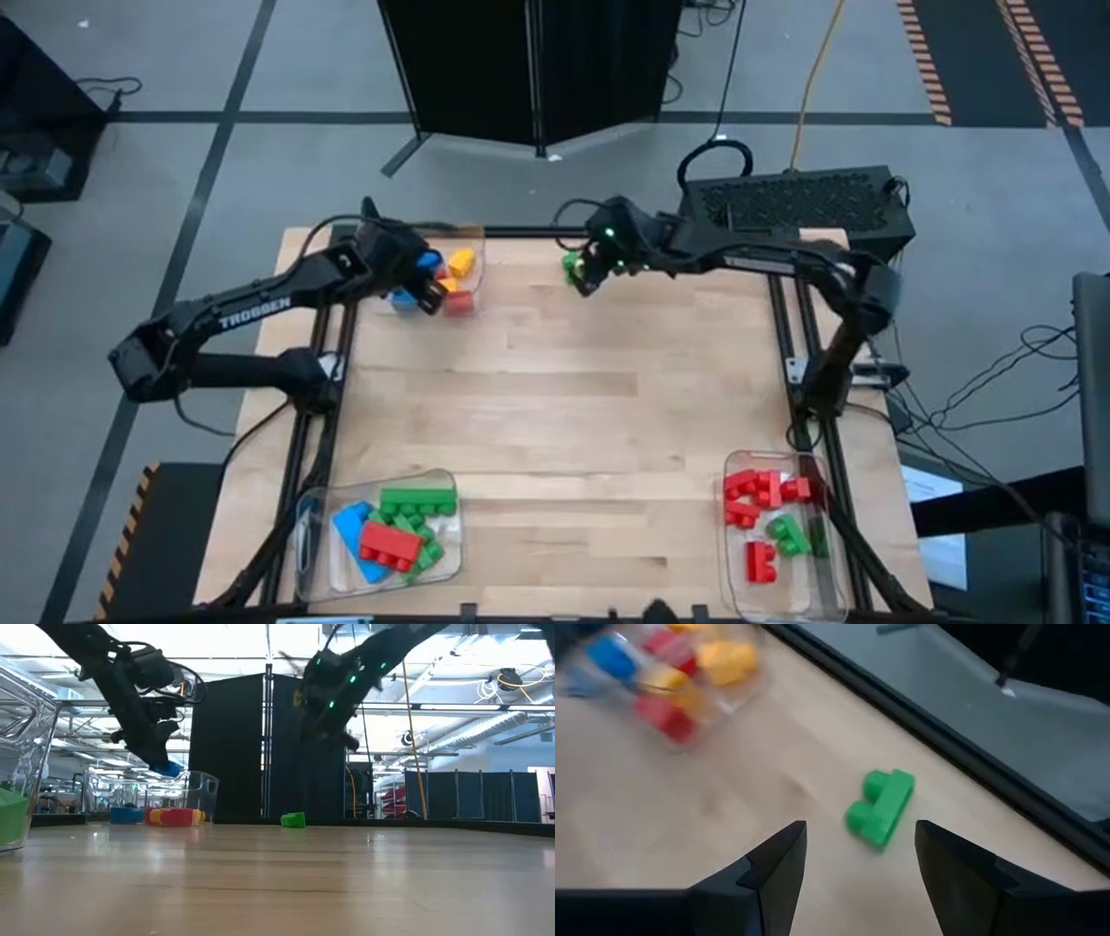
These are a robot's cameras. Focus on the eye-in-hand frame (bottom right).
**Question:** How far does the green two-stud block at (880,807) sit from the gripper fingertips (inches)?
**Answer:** ~4.7 in

